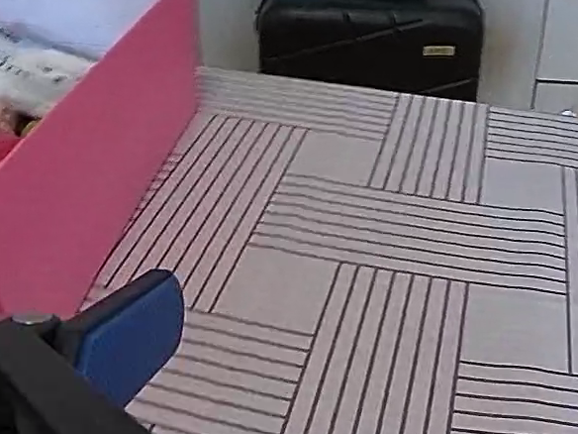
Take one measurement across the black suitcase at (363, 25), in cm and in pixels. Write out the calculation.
True span: about 33.7 cm
Endpoints: (257, 12), (483, 41)
Span in pixels = sqrt((483 - 257)^2 + (41 - 12)^2) = 228 px
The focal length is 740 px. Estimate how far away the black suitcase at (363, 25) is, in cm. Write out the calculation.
Depth = focal length * true span / span in pixels = 740 * 33.7 / 228 = 109.4 cm
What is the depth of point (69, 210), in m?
0.32
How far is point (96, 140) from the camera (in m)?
0.34
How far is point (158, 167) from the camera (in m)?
0.45
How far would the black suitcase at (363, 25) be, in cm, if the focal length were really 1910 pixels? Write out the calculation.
Depth = focal length * true span / span in pixels = 1910 * 33.7 / 228 = 282.3 cm
